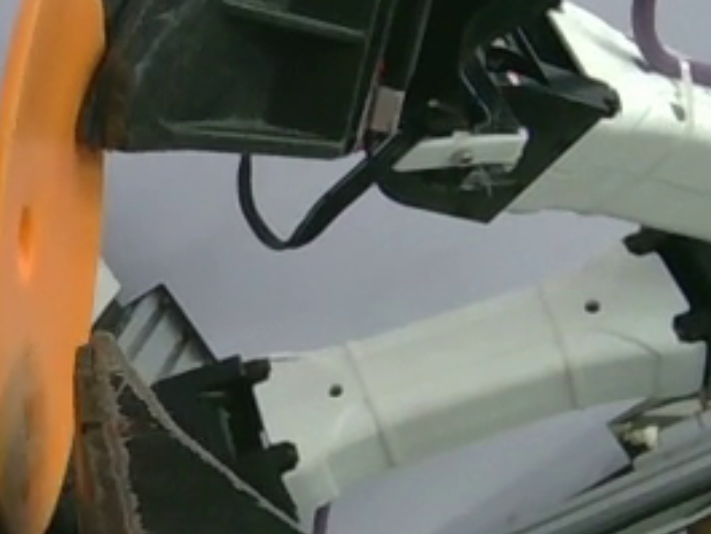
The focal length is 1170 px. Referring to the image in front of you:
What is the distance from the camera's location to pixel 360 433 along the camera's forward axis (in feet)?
1.787

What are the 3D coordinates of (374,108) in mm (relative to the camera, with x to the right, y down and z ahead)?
(3, -33, 248)

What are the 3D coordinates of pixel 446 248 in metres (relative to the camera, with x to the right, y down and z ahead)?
(0.058, -0.014, 0.856)

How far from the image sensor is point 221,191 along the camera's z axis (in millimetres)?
856

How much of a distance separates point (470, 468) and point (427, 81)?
2.010 feet

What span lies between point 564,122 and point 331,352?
22.3cm

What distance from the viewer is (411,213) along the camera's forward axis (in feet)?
2.787

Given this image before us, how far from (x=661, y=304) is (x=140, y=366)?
38.8 centimetres

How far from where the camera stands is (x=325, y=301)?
881 millimetres

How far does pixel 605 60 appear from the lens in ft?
1.310

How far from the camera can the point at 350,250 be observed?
86.4 cm

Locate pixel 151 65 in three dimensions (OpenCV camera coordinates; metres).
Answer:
(-0.029, -0.029, 0.165)

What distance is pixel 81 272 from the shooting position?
6.23 inches

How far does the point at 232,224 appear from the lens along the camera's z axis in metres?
0.866

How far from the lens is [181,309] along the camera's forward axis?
0.893m
